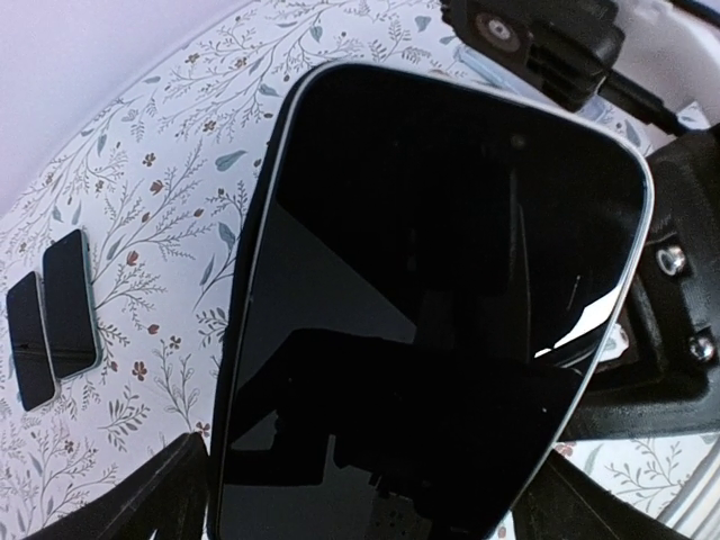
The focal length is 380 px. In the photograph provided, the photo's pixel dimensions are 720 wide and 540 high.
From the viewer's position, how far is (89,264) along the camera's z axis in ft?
1.063

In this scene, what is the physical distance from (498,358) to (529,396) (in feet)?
0.037

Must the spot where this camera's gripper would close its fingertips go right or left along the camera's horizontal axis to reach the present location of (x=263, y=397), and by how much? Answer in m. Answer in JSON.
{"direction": "left", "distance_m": 0.020}

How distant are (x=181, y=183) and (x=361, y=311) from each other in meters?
0.323

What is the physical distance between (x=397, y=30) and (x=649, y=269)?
0.389 m

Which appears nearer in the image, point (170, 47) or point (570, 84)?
point (570, 84)

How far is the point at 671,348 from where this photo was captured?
0.067m

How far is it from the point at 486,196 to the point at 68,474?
428 mm

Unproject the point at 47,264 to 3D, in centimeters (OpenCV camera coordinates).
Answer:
(-33.2, 0.0, 32.0)

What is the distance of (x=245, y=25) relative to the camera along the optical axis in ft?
1.296

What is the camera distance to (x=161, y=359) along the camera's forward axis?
0.289 m

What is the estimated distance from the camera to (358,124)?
0.068 metres

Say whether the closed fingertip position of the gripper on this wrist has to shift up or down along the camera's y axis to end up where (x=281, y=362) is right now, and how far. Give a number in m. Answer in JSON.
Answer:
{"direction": "up", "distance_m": 0.032}

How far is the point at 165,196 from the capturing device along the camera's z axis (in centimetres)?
33.4

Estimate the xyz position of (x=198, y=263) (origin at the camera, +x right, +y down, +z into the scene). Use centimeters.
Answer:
(-13.5, -0.1, 30.8)

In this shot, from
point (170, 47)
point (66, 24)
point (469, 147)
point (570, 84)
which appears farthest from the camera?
point (170, 47)

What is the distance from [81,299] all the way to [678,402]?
41.6 cm

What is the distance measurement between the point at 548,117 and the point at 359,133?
35 millimetres

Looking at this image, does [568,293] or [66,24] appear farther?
[66,24]

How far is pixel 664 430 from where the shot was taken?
62 millimetres

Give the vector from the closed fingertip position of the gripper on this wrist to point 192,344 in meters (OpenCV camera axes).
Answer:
(-0.134, 0.013, 0.195)

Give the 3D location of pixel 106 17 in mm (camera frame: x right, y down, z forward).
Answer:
(-292, -288, 316)

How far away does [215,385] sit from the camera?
0.913 ft

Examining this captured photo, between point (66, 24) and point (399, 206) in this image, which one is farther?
point (66, 24)

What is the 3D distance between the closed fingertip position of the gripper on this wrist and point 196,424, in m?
0.231

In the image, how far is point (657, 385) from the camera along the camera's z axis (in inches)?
2.69

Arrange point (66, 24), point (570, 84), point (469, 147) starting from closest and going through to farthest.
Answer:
point (469, 147)
point (570, 84)
point (66, 24)
